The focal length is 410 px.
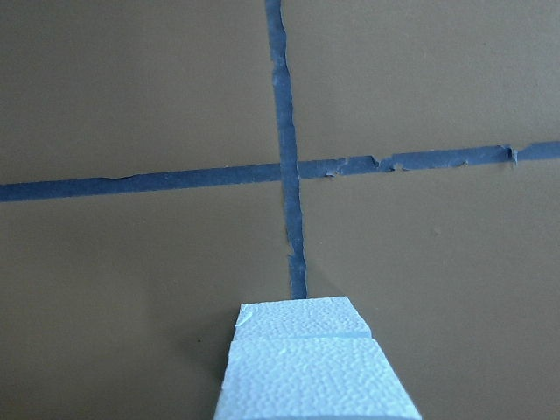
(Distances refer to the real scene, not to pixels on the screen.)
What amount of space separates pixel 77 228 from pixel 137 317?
6.0 cm

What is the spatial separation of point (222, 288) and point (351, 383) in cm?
11.3

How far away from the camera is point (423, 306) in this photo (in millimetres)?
232

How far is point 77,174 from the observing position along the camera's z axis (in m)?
0.23

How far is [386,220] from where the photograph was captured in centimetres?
23.0

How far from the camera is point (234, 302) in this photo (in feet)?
0.75

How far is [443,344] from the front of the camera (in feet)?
0.76

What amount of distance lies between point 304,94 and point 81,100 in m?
0.12

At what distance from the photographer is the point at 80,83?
0.741 ft

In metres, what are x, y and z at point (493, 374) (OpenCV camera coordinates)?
(0.122, 0.093, 0.233)

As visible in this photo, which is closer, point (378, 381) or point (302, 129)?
point (378, 381)

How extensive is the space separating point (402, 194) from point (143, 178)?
146 mm

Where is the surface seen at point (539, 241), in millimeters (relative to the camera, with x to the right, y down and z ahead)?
(148, 17, 232)

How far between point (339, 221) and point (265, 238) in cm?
4.3

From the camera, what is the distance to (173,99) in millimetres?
227

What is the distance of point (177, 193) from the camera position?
22.8cm

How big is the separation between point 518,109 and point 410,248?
0.328ft

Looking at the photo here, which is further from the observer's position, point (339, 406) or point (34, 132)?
point (34, 132)

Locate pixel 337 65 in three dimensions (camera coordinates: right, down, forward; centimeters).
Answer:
(3.2, -8.3, 22.8)

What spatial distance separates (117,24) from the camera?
0.740 feet

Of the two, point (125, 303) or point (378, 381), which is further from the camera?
point (125, 303)
